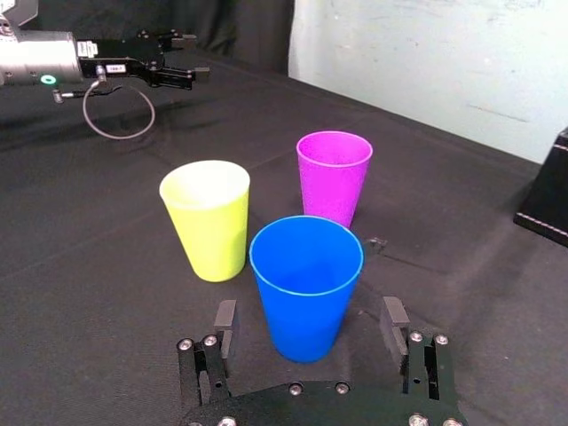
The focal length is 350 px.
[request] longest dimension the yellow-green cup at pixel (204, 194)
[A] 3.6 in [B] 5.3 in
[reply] A
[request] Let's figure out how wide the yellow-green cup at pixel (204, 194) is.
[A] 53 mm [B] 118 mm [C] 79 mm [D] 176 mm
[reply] A
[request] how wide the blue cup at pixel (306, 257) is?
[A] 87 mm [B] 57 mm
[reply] B
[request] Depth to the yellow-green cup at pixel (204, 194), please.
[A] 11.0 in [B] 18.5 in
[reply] A
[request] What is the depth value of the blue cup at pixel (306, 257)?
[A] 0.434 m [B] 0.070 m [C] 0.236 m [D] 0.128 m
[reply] C
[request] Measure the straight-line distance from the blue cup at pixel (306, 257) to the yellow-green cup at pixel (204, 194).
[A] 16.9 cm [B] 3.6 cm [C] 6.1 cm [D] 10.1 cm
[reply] D
